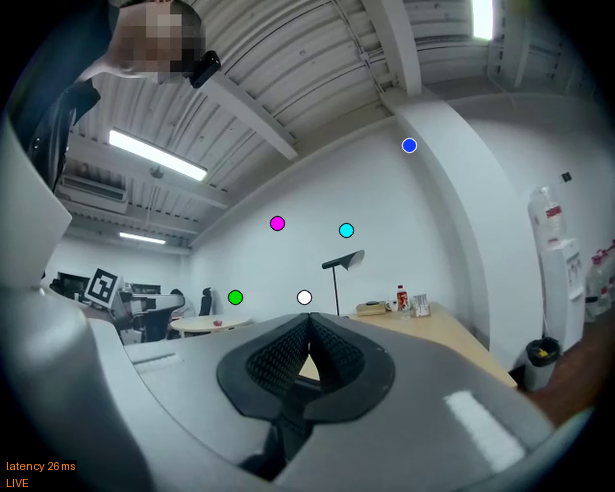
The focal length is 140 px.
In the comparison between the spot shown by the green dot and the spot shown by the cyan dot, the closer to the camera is the spot shown by the cyan dot.
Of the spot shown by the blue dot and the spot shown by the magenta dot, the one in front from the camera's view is the spot shown by the blue dot.
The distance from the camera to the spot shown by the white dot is 5.2ft.
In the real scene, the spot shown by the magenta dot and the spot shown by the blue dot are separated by 6.1ft, point to point.
